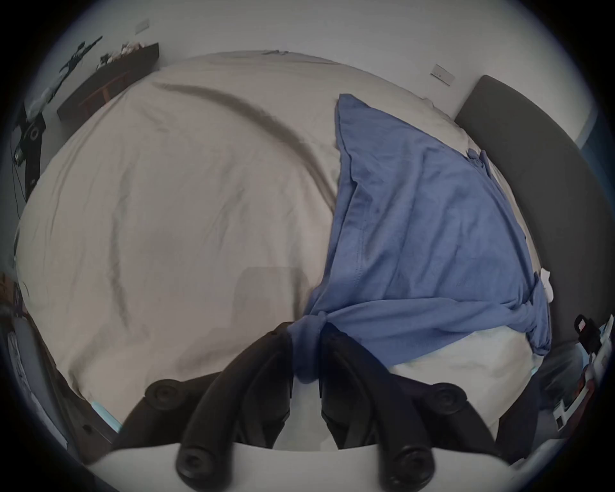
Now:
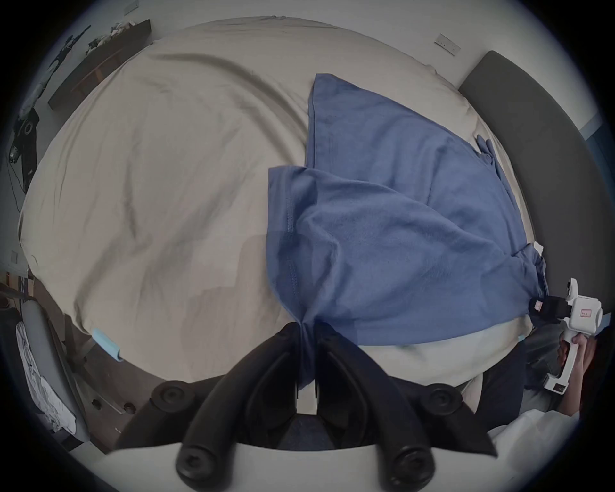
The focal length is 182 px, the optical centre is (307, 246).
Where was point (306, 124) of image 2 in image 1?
[336, 189]
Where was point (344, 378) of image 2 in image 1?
on the gripper
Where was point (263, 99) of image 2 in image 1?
[278, 150]
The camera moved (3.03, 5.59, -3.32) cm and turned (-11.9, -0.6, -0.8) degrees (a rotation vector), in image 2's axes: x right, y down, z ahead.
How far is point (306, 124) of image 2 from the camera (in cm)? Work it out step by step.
Match in image 1: (336, 189)
Lens distortion: too large to triangulate
Depth by eye ~ 17.8 cm
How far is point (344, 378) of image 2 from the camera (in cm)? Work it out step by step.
Match in image 1: it moves with the camera, so can't triangulate
Depth by eye ~ 6.1 cm
